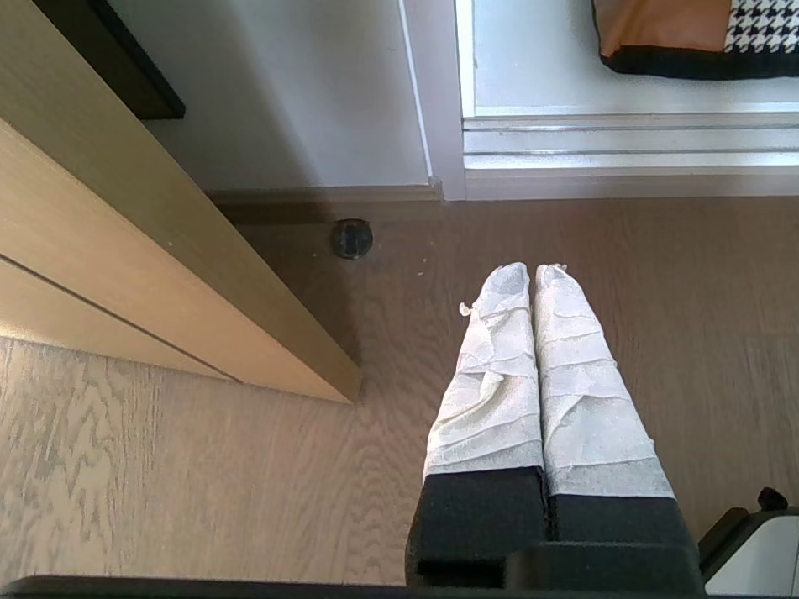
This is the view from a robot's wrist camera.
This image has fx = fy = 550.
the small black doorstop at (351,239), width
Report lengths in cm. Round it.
It's about 6 cm across.
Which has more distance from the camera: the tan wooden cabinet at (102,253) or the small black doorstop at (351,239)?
The small black doorstop lies farther out.
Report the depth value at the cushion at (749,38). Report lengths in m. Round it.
The cushion at (749,38) sits about 0.72 m away.
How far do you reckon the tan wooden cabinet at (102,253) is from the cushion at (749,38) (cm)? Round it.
About 78 cm, straight-line.
